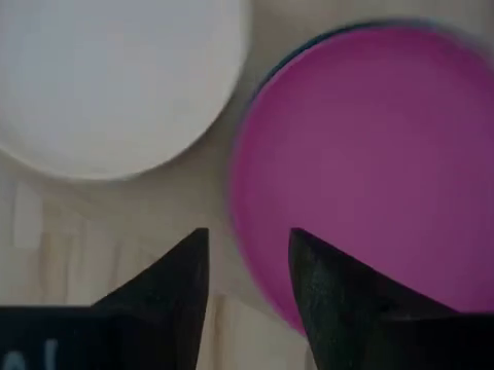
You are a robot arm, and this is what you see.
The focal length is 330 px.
> In the wrist camera's image, what's the vertical gap between the magenta plate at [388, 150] and the gripper's pointing direction? In cm, please. Format: JSON Use signs: + is down.
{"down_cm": -0.5}
> In the approach direction, what's the distance between the fingertips and the magenta plate? In cm, please. Format: JSON
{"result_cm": 11.3}
> So is the magenta plate left of the fingers, or right of them? Format: JSON
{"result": "right"}
